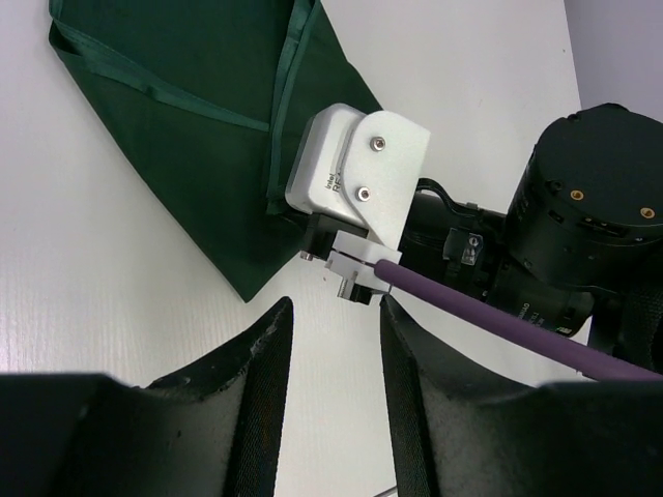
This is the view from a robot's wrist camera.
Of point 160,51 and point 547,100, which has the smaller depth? point 160,51
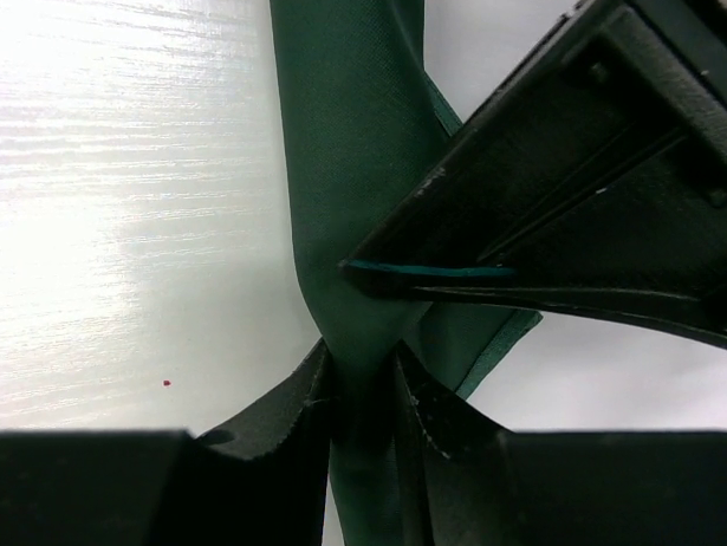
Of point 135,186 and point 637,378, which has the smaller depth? point 135,186
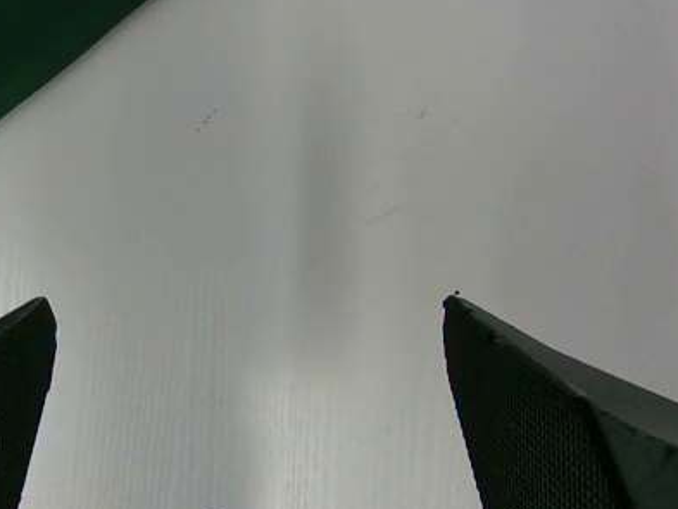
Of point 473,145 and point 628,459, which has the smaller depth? point 628,459
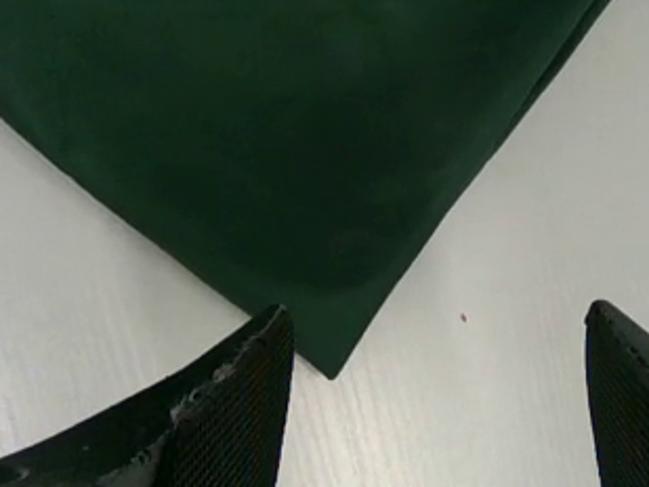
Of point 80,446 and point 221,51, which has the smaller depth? point 80,446
